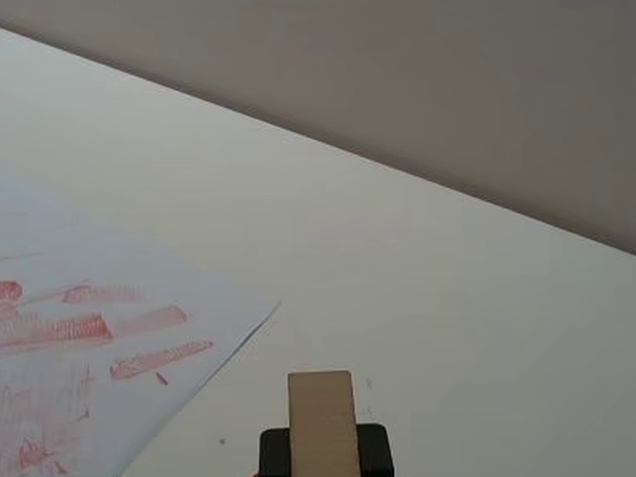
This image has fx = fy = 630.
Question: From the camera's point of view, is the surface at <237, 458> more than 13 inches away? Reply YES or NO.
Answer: NO

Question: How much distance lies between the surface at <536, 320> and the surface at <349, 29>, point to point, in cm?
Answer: approx 20.2 centimeters

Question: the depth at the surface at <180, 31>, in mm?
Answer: The surface at <180, 31> sits about 427 millimeters away.

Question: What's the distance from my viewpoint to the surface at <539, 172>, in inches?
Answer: 14.4 inches.

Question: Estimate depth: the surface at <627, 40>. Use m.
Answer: Estimated at 0.320 meters.

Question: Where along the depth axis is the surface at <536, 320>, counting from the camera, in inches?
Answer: Roughly 11.2 inches.

